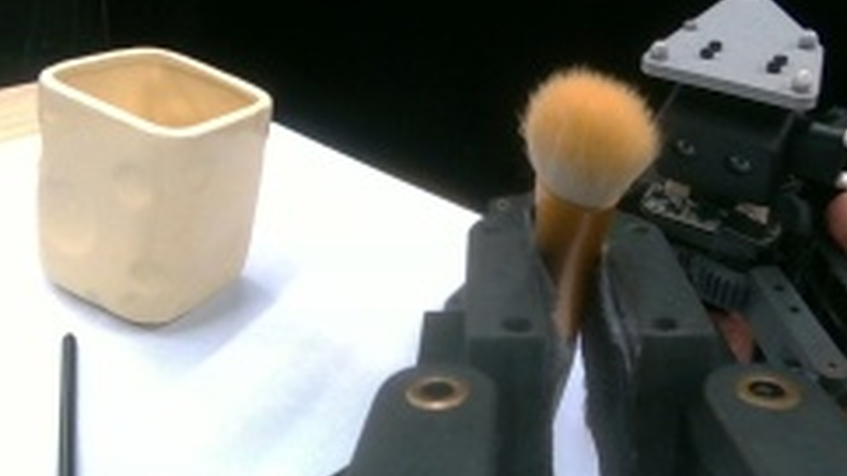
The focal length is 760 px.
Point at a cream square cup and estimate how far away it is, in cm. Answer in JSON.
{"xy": [145, 250], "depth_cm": 34.7}
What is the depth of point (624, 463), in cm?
8.0
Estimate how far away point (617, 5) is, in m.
1.025
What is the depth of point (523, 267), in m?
0.090
